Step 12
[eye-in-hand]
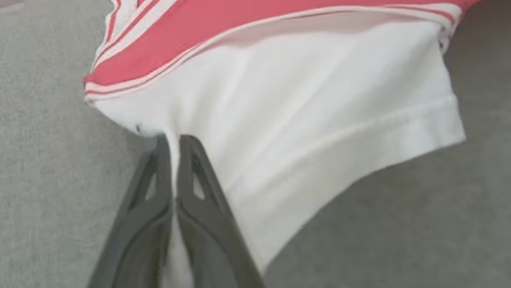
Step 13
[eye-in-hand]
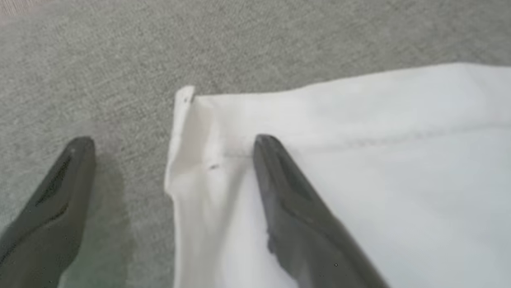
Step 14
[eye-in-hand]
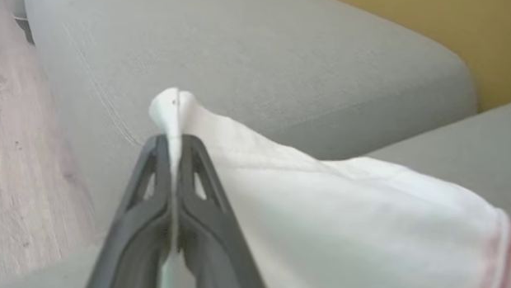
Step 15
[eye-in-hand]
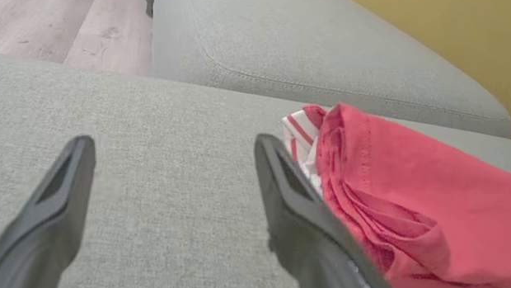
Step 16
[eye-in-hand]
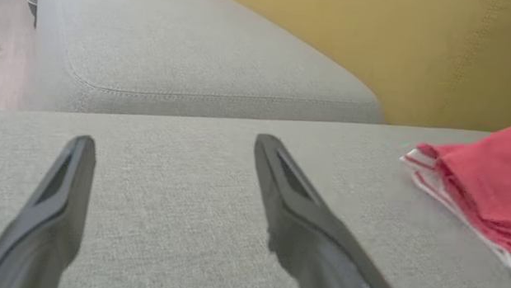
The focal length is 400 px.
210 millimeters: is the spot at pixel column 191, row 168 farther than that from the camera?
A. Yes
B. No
A
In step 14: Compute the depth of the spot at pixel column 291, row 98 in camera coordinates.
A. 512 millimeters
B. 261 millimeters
A
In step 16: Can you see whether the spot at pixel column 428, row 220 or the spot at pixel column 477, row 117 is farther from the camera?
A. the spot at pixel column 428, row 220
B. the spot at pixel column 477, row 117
B
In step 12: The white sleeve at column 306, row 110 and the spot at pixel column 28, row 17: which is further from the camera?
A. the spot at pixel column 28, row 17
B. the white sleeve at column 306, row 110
A
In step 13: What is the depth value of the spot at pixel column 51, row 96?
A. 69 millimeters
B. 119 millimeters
B
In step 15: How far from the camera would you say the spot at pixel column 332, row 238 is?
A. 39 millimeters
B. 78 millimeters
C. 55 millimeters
B
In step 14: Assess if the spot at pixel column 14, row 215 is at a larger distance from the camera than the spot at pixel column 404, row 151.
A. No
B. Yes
B
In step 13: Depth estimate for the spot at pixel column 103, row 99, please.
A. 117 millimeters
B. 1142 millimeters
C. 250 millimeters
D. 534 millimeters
A
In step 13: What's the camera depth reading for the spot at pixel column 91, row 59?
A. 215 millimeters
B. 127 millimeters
B
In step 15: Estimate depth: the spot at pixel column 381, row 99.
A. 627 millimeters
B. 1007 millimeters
A
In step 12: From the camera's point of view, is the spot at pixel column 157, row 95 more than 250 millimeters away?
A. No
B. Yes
A
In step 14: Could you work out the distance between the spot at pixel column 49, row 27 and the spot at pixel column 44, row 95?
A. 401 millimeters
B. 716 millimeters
A
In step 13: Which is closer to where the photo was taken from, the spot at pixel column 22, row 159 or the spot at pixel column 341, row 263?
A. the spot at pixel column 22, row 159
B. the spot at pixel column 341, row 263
B
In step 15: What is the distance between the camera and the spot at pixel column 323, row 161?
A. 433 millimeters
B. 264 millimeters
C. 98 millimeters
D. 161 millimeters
B
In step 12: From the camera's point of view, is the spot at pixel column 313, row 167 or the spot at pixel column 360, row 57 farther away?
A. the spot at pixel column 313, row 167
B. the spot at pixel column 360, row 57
B
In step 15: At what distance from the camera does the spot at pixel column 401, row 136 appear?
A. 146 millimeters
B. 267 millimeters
B
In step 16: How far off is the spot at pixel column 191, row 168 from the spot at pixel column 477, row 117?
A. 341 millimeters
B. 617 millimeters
B
